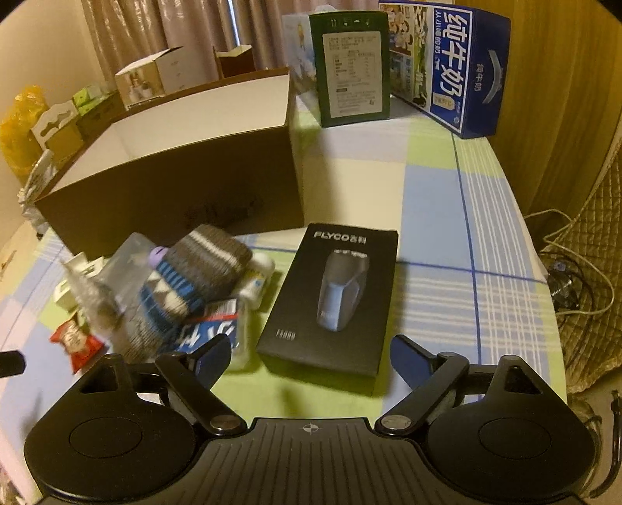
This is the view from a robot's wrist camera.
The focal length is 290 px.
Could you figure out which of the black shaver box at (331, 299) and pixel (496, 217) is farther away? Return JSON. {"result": "pixel (496, 217)"}
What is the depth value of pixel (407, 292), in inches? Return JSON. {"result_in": 9.7}
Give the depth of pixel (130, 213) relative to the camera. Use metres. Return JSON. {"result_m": 0.271}
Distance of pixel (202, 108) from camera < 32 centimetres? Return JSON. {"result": false}
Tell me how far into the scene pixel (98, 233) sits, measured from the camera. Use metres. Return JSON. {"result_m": 0.289}
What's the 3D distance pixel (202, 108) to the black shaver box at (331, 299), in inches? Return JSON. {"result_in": 15.8}
